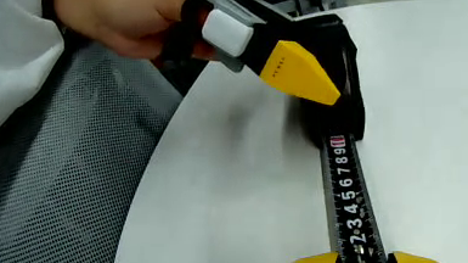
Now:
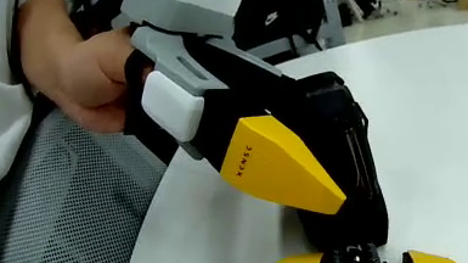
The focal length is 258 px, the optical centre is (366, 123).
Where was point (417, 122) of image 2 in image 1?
[400, 66]
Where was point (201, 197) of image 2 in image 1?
[215, 117]
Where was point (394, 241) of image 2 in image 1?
[370, 141]
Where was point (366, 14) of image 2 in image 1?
out of view
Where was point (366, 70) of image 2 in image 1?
[364, 27]
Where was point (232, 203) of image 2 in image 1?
[243, 118]
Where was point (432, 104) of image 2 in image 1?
[415, 55]
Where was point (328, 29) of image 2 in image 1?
out of view
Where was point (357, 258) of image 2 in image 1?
moved
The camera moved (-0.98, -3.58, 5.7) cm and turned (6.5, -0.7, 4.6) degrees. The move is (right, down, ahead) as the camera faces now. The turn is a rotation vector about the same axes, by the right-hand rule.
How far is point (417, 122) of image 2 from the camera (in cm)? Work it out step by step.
Same point in image 1: (400, 66)
Lens distortion: small
Without the rotation = (400, 66) rotated by (-6.5, 0.7, -4.6) degrees = (399, 93)
Disparity in y = 93 - 122 = -29 px
Pixels from centre = 93 - 123 = -30 px
Depth = (focal length · move down - pixels from centre · move ahead) / disparity = (258 · (-3.58) - (-30) · 5.7) / (-29) = (-923.64 - (-171)) / (-29) = -752.64 / (-29) = 26.0 cm
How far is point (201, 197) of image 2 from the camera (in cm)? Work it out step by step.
Same point in image 1: (215, 117)
Lens distortion: too large to triangulate
Depth ≈ 20.5 cm
